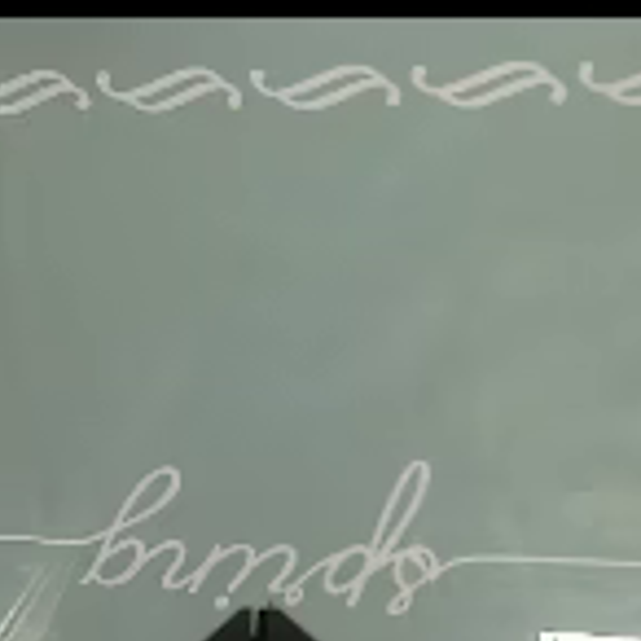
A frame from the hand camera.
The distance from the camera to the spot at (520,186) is 24 cm.
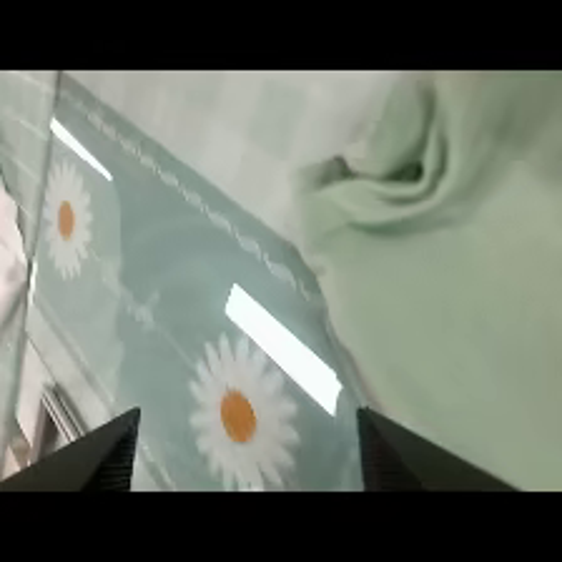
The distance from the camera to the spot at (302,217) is 33 cm.
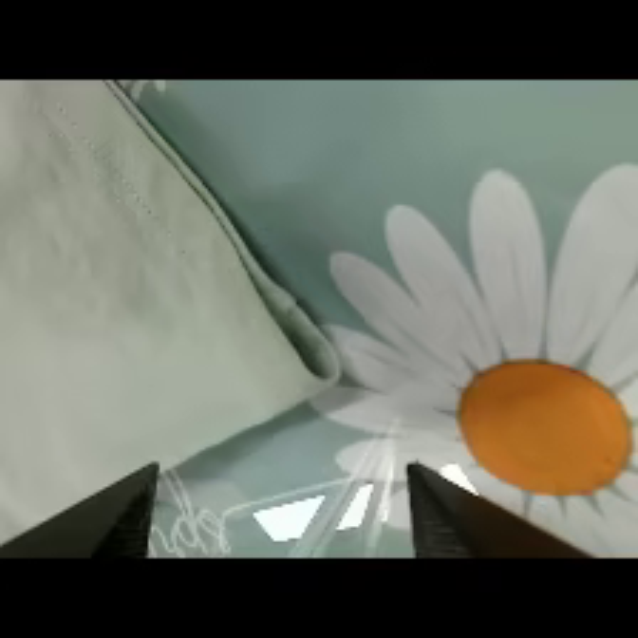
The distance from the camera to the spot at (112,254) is 21 cm.
